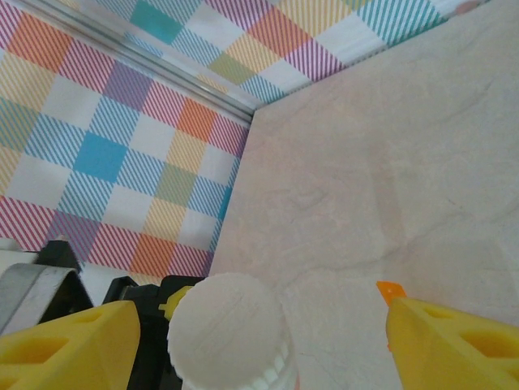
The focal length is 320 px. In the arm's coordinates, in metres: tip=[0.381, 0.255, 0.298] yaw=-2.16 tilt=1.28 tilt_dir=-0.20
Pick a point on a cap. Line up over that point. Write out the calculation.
Cap: at (228, 326)
Going straight down, the gripper lands: right of the image
Gap right in the image: about -0.021 m
Gap up in the image: about 0.001 m
Image right, in the arm's axes = (cos(yaw), sin(yaw)) = (cos(-2.16), sin(-2.16)) = (-0.556, -0.831)
Image up, in the arm's axes = (-sin(yaw), cos(yaw)) = (0.831, -0.556)
Move = gap right * image right + gap up * image up = -0.021 * (-0.556, -0.831) + 0.001 * (0.831, -0.556) = (0.013, 0.017) m
Goal = tip + move = (0.381, 0.255) + (0.013, 0.017) = (0.394, 0.272) m
Length of the move = sqrt(0.013^2 + 0.017^2) = 0.021 m
Lined up before the move (within 0.02 m)? 0.021 >= 0.02, so no
